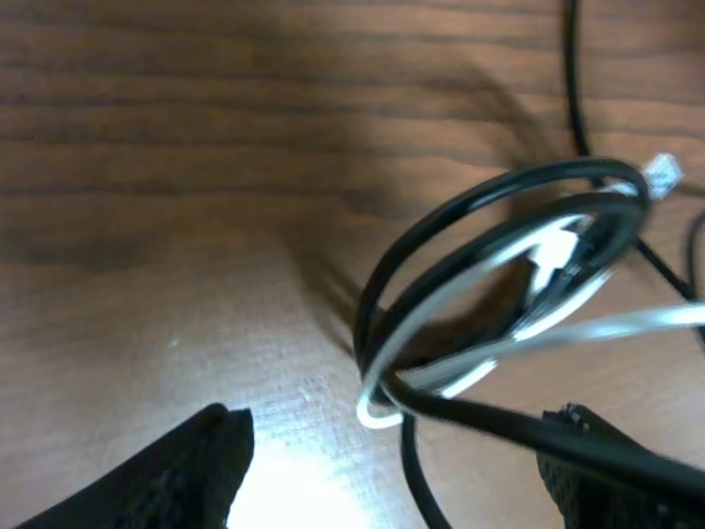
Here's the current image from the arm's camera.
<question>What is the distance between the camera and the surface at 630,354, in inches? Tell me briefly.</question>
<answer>Close to 7.9 inches.</answer>
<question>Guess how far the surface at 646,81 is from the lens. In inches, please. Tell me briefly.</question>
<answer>Looks like 7.9 inches.</answer>
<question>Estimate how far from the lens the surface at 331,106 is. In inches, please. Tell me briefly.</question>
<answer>6.4 inches or so.</answer>
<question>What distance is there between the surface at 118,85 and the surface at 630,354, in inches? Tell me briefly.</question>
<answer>Roughly 8.6 inches in a straight line.</answer>
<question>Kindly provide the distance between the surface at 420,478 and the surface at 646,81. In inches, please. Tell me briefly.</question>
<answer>Estimated: 7.7 inches.</answer>
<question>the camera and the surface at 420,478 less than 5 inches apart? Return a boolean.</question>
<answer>false</answer>
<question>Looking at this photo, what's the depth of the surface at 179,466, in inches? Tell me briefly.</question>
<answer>Its depth is about 3.0 inches.</answer>
